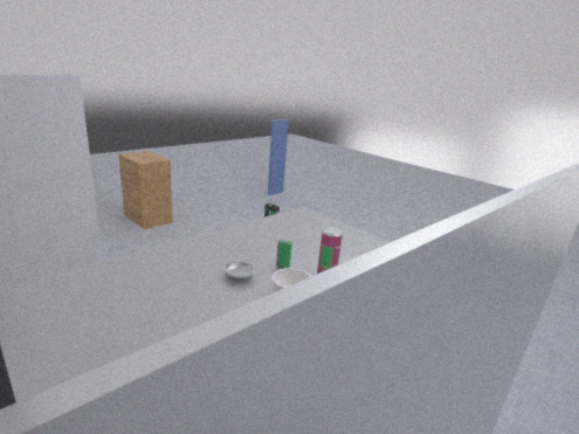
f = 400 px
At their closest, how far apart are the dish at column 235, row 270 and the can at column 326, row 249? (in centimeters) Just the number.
16.6
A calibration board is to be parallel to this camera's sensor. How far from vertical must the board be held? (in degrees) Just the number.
21
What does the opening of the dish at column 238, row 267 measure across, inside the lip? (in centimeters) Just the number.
7.5
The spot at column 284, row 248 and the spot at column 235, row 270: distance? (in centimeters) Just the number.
14.4
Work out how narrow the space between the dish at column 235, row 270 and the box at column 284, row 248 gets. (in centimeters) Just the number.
7.2
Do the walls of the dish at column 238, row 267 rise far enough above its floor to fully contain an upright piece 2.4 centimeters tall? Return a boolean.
false
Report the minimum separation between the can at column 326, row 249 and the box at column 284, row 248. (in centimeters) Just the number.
7.8
